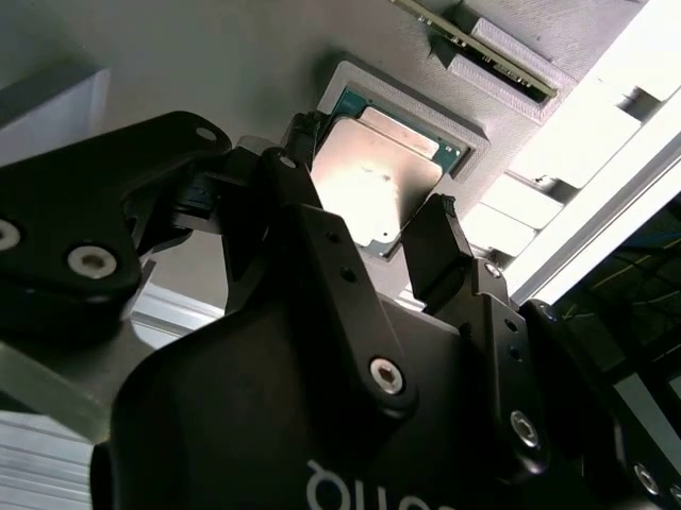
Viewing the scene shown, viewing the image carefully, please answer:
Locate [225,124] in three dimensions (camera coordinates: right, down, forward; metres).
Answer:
(-0.041, -0.047, 0.153)

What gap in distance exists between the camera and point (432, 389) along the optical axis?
0.081m

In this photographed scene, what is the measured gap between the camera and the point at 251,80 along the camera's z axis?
14.3 centimetres

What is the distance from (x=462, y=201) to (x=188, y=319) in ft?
0.499

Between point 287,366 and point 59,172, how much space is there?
0.053 m

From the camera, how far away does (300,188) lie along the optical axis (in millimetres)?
108

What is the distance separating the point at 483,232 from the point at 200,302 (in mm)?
143

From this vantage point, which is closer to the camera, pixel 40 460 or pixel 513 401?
pixel 513 401

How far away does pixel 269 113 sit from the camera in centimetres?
15.0

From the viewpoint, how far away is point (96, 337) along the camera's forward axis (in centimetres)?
6.5

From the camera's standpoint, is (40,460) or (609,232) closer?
(609,232)

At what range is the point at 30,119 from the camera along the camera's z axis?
0.366 feet

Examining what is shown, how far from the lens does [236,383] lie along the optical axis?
0.064 meters

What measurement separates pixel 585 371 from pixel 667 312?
158.4 centimetres

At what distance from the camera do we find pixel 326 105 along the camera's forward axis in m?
0.135

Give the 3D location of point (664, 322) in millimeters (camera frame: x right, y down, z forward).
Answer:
(1063, 225, 1357)

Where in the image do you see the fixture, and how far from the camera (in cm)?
[213, 64], 14.0 cm

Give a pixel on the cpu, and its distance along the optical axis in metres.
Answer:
(379, 186), 0.149 metres

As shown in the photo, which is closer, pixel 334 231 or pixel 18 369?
pixel 18 369
